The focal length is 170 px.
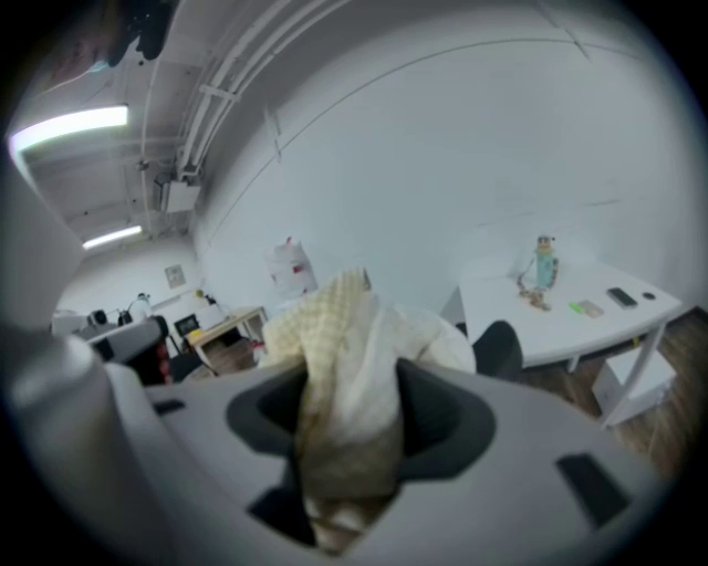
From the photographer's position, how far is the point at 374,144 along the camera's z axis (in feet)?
2.794

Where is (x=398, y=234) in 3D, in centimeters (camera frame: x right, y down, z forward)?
(24.2, -26.1, 97.4)

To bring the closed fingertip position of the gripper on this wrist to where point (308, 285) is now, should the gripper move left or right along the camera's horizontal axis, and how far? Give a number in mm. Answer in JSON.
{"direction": "left", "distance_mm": 432}

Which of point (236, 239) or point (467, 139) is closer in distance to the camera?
point (467, 139)

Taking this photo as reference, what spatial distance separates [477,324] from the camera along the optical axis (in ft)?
1.676

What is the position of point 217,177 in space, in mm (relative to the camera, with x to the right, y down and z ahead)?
(-2147, -1531, 1842)

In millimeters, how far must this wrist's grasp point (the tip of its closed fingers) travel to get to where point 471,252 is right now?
956

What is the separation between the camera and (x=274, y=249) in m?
1.257

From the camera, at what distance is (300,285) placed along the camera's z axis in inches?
53.74

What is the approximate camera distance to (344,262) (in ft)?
4.013

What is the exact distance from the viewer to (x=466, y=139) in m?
0.627

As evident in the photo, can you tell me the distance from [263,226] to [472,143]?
72.86 inches

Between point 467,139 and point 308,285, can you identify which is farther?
point 308,285

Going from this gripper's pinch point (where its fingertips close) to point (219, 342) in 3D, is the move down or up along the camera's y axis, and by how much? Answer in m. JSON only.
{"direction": "down", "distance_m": 1.380}

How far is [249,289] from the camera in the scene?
2.137 metres

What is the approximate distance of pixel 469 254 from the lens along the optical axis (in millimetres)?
814

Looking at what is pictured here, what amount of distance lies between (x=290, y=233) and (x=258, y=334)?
6.466 feet

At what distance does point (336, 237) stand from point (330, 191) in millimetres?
330

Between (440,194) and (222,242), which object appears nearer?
(440,194)

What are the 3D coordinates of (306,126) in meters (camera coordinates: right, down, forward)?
(-0.403, -1.180, 0.997)

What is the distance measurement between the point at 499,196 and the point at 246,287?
9.458 ft

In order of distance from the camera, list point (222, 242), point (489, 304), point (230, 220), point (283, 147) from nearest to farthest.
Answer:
point (489, 304)
point (283, 147)
point (230, 220)
point (222, 242)

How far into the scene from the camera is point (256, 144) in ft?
4.246

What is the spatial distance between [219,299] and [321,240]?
348.2cm

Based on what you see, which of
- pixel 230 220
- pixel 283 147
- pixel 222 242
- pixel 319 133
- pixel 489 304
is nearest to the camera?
pixel 489 304

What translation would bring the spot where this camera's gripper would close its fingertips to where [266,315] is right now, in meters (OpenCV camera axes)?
(-1.297, 0.477, 2.031)

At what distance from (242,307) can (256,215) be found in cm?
163.5
